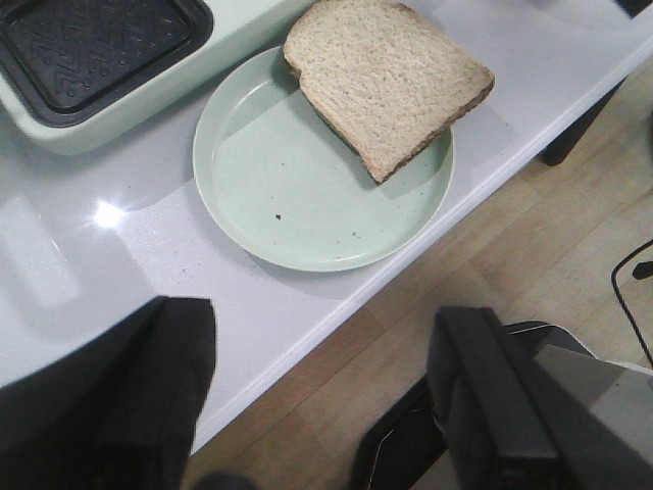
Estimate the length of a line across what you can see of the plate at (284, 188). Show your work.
Real size ≈ 17.6 cm
Edges: (200, 119), (422, 227)
Size in the image = √((422 − 200)² + (227 − 119)²) = 247 px
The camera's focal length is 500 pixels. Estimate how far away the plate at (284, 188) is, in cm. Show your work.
Distance from the camera = focal length × real size ÷ size in the image = 500 × 17.6 ÷ 247 = 35.6 cm
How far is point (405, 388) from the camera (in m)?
1.057
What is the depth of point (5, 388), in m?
0.074
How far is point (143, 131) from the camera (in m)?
0.387
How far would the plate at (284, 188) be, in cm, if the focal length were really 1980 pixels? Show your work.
Distance from the camera = focal length × real size ÷ size in the image = 1980 × 17.6 ÷ 247 = 141.1 cm
